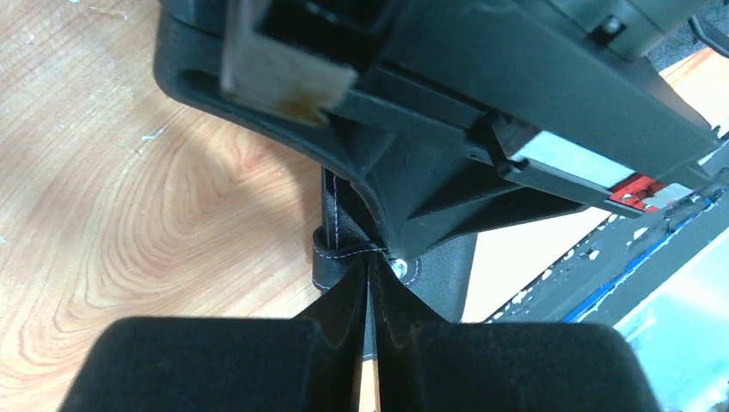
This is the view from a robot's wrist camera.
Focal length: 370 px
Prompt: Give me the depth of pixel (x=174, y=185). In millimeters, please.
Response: 128 mm

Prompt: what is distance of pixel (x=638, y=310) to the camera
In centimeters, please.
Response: 31.2 cm

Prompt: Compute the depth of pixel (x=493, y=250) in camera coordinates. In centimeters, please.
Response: 20.9 cm

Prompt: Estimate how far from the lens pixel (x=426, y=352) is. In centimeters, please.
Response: 3.3 cm

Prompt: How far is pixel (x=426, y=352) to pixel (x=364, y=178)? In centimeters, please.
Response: 6.1 cm

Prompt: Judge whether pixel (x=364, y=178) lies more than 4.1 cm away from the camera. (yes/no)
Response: yes

